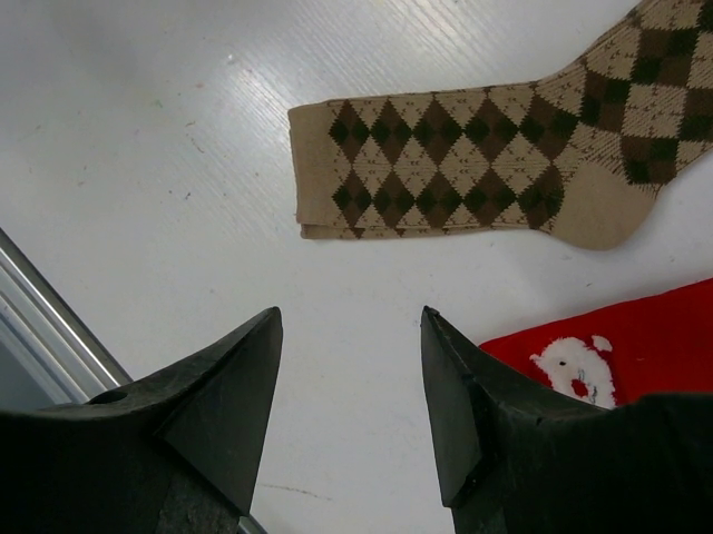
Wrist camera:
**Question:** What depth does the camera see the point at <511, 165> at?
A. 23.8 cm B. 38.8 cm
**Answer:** A

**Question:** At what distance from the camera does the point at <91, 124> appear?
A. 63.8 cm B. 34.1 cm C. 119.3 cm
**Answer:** B

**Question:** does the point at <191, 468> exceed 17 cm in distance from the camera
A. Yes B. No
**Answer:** B

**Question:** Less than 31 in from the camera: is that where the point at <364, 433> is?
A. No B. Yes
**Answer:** B

